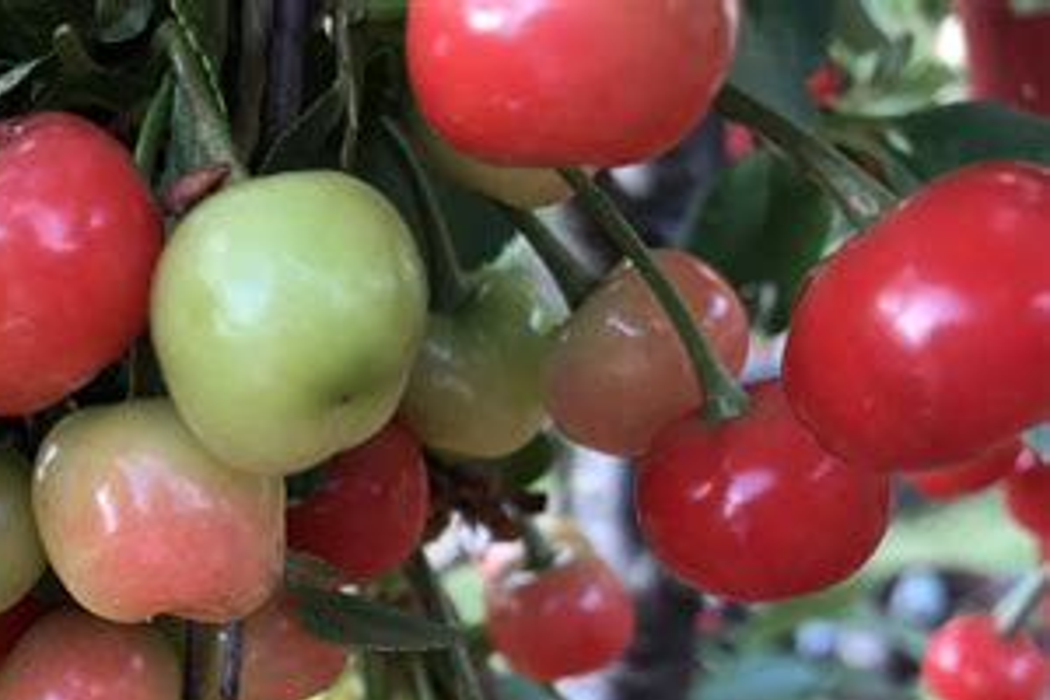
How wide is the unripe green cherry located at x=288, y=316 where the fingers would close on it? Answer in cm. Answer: 1.7
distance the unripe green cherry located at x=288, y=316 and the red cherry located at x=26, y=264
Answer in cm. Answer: 1.8
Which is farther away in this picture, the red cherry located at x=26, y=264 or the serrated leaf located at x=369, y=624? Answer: serrated leaf
